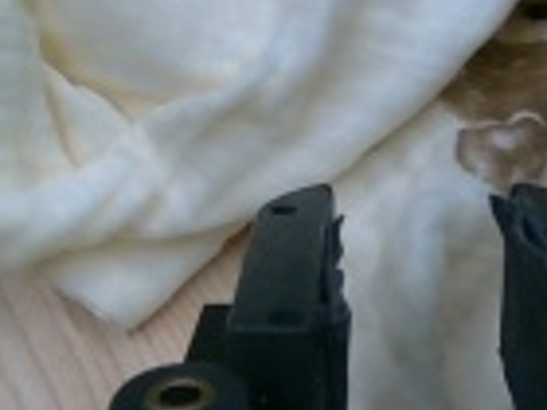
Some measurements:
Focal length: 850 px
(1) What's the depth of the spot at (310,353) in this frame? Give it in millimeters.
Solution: 71 mm
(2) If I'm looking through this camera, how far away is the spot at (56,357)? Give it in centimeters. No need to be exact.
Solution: 16 cm
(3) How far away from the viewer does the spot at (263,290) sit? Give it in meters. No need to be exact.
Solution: 0.08 m
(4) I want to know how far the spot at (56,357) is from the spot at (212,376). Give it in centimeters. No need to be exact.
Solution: 10 cm
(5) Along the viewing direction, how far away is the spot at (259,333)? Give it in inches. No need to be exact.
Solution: 3 in
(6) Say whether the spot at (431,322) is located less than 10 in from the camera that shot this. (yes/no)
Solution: Yes
